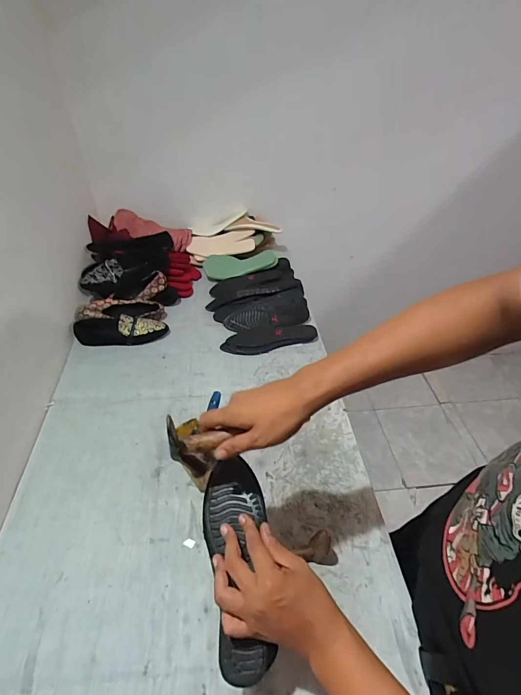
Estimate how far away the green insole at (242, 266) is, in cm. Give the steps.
Edges: (203, 270), (278, 261)
Actual span parallel to the image plane ≈ 25.6 cm
Span in pixels = √((278 - 203)² + (270 - 261)²) = 76 px
Focal length ≈ 360 px
Depth = focal length × actual span / span in pixels = 360 × 25.6 / 76 = 121.3 cm
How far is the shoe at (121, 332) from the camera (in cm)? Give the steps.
Edges: (73, 331), (169, 329)
Actual span parallel to the image plane ≈ 26.5 cm
Span in pixels = √((169 - 73)² + (331 - 329)²) = 96 px
Depth = focal length × actual span / span in pixels = 360 × 26.5 / 96 = 99.4 cm
